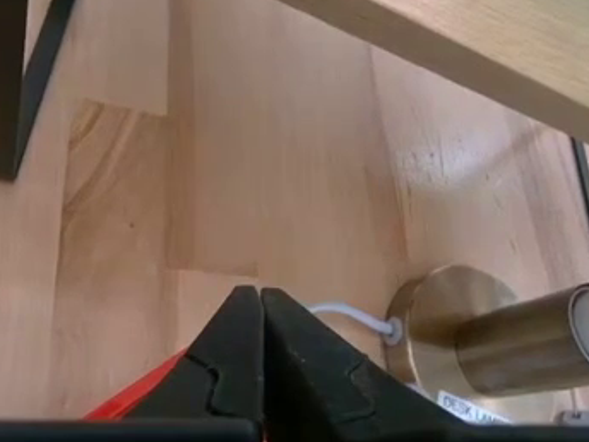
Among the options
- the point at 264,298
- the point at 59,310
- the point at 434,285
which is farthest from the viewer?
the point at 434,285

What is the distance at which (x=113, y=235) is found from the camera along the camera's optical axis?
235 millimetres

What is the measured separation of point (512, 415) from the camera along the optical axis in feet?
1.01

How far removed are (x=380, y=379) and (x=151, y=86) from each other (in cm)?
23.7

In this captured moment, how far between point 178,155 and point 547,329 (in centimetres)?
18.2

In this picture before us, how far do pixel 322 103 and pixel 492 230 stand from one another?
0.13m

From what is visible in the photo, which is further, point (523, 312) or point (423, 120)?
point (423, 120)

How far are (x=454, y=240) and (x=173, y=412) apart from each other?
30.3 cm

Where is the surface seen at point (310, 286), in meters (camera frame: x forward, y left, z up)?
(0.278, -0.007, -0.032)

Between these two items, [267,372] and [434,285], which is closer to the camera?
[267,372]

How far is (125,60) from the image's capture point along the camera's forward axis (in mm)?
273

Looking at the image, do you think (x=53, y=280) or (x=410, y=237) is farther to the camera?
(x=410, y=237)

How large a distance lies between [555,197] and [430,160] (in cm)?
11.1

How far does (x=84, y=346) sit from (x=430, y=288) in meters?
0.18

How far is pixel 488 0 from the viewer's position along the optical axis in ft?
0.55

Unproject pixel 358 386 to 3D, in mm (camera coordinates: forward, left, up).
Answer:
(69, -7, -20)

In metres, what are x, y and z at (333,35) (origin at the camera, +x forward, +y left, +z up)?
(0.365, -0.024, 0.120)

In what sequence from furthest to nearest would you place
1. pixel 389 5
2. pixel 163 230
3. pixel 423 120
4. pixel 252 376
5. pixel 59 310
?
pixel 423 120
pixel 163 230
pixel 59 310
pixel 389 5
pixel 252 376

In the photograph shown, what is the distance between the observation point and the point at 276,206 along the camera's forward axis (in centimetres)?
28.7

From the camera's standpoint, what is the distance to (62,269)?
0.22m

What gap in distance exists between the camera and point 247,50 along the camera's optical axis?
12.59 inches

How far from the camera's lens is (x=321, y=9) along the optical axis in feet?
0.47

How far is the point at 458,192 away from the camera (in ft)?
1.19
